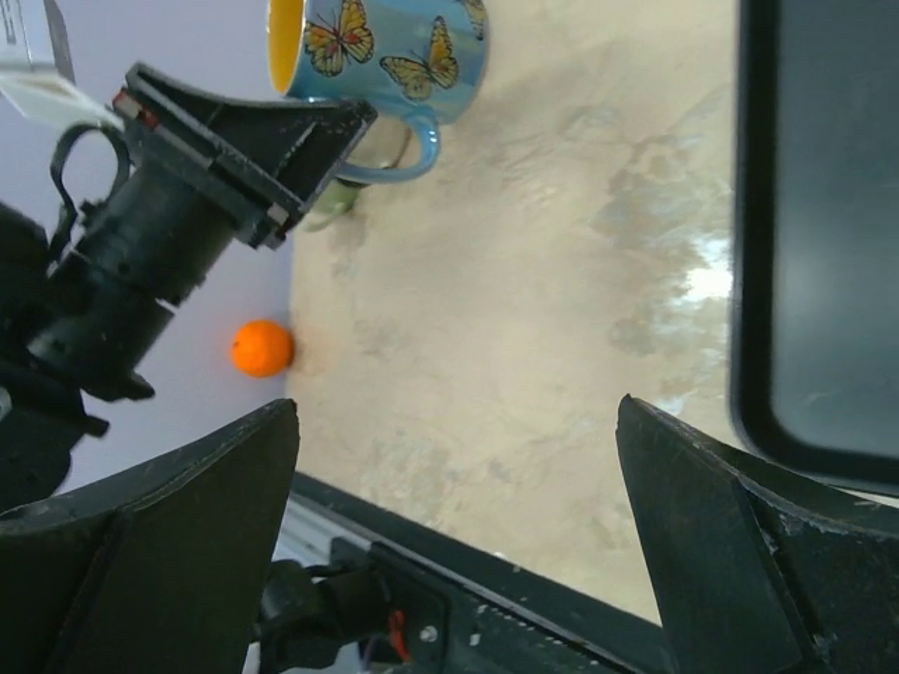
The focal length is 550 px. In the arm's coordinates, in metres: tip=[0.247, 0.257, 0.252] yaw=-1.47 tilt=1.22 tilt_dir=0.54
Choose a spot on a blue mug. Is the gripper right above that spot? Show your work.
Blue mug: at (410, 56)
Going straight down, the gripper lands at: (780, 416)
Gap right in the picture ≈ -0.114 m
Gap up in the picture ≈ 0.197 m
Picture right, in the arm's axes = (cos(yaw), sin(yaw)) = (cos(-1.47), sin(-1.47)) = (0.101, -0.995)
Picture up, in the arm's axes = (-sin(yaw), cos(yaw)) = (0.995, 0.101)
Move = gap right × picture right + gap up × picture up = -0.114 × (0.101, -0.995) + 0.197 × (0.995, 0.101) = (0.185, 0.133) m
Goal = tip + move = (0.247, 0.257) + (0.185, 0.133) = (0.432, 0.390) m
Length of the move = √(0.185² + 0.133²) = 0.228 m
Lined up (within 0.02 m)? 0.228 ≥ 0.02, so no
